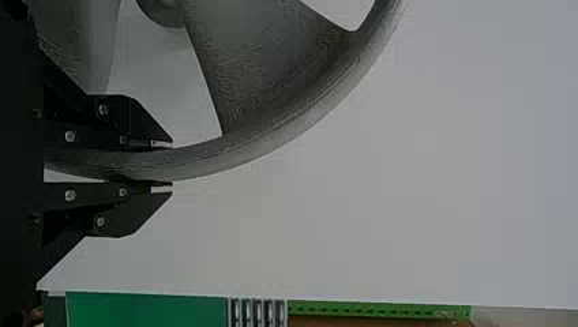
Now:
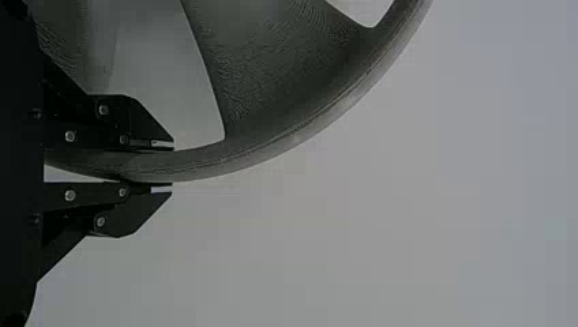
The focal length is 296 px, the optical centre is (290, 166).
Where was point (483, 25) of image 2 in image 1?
[414, 60]
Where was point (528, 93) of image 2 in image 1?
[448, 112]
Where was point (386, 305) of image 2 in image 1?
[339, 273]
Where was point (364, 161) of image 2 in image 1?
[322, 162]
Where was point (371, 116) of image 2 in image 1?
[328, 128]
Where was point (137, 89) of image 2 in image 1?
[150, 105]
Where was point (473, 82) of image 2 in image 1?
[406, 103]
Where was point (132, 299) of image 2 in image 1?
[146, 264]
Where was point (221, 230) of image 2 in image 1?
[214, 213]
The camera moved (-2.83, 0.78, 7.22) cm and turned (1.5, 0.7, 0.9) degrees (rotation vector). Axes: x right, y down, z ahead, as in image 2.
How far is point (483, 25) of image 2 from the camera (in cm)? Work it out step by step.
Same point in image 1: (414, 60)
Lens distortion: small
Without the rotation = (414, 60) rotated by (-1.5, -0.7, -0.9) degrees = (407, 67)
Parallax in x = 407 - 483 = -76 px
Pixels from centre = 407 - 290 = 117 px
Depth = (focal length * move right - pixels from centre * move ahead) / parallax = (296 * (-2.83) - 117 * 7.22) / (-76) = (-837.68 - 844.74) / (-76) = -1682.42 / (-76) = 22.1 cm
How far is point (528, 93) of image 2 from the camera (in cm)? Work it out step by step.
Same point in image 1: (448, 112)
Lens distortion: small
Without the rotation = (448, 112) rotated by (-1.5, -0.7, -0.9) degrees = (442, 118)
Parallax in x = 442 - 528 = -86 px
Pixels from centre = 442 - 290 = 152 px
Depth = (focal length * move right - pixels from centre * move ahead) / parallax = (296 * (-2.83) - 152 * 7.22) / (-86) = (-837.68 - 1097.44) / (-86) = -1935.12 / (-86) = 22.5 cm
